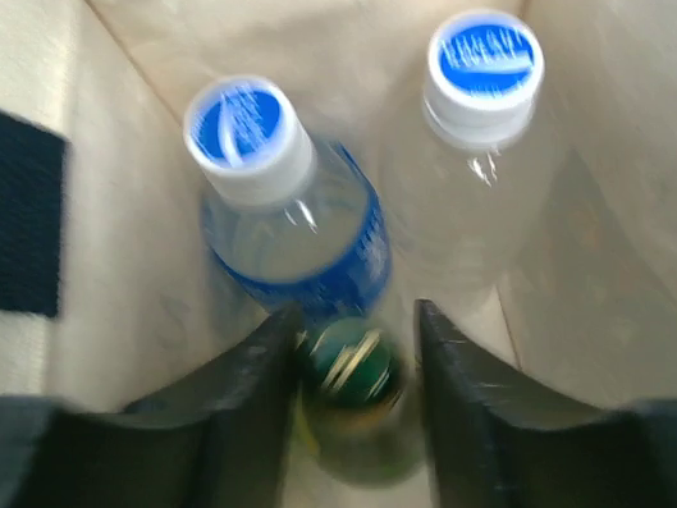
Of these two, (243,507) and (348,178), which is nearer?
(243,507)

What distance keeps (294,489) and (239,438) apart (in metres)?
0.166

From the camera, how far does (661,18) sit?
0.356 ft

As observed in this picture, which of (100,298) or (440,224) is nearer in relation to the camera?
(100,298)

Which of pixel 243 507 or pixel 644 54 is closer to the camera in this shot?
pixel 243 507

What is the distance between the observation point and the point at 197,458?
2.41 inches

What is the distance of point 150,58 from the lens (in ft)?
0.454

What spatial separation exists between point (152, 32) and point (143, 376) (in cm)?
8.8

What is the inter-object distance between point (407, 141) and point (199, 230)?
0.074 meters

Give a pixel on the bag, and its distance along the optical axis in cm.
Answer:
[614,198], 15.0 cm

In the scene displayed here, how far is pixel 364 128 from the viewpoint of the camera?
0.572 feet

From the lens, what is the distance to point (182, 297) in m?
0.150

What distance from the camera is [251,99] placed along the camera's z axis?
0.429ft

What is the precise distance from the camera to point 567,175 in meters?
0.168

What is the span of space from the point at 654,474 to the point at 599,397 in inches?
7.79

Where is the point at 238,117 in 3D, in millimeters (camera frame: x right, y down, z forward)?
(-25, -35, 129)

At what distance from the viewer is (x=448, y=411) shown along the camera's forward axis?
0.305ft

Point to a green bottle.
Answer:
(352, 371)

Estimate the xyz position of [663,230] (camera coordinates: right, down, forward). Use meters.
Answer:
(0.092, -0.007, 0.136)
